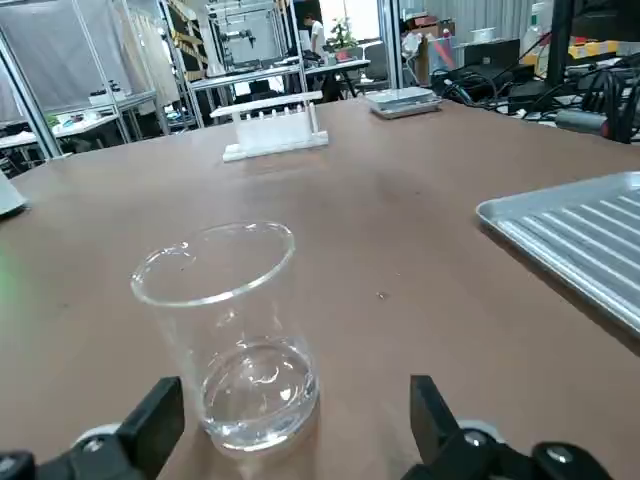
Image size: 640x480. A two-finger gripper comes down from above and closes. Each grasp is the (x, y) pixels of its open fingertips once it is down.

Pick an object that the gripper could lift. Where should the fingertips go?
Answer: [[152, 356], [316, 297]]

